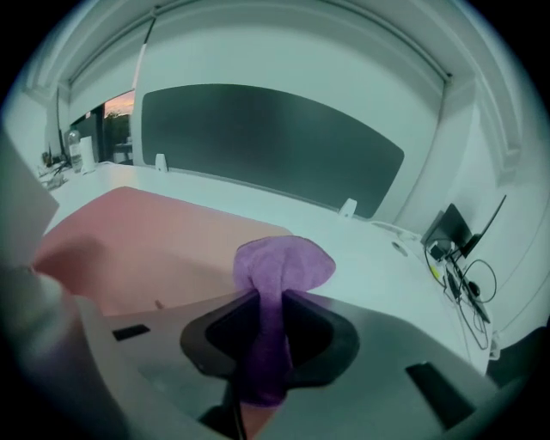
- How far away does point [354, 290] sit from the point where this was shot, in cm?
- 15.4 cm
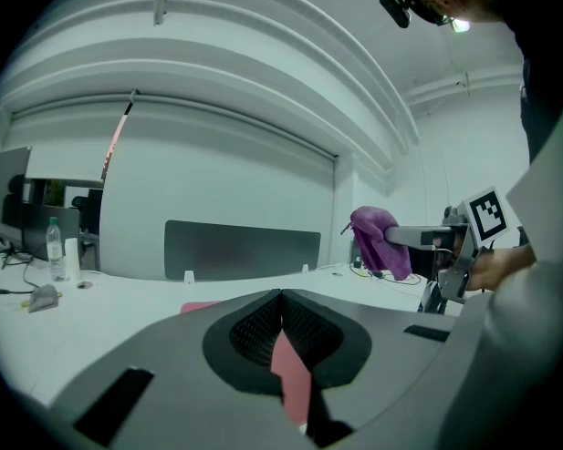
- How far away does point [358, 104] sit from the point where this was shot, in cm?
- 104.7 cm
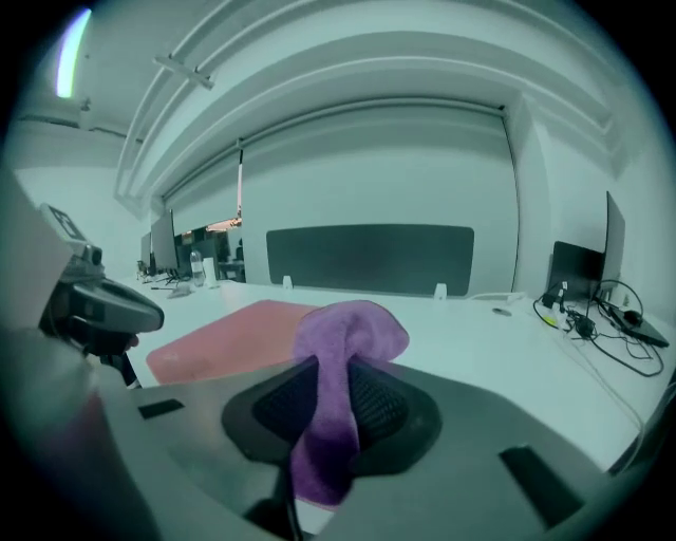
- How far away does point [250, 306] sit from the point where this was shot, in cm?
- 47.0 cm
